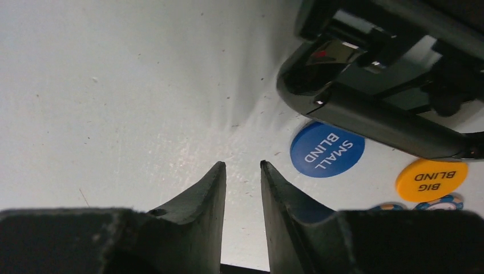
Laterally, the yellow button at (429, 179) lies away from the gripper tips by 0.14 m right.
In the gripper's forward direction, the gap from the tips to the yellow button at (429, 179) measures 0.01 m.
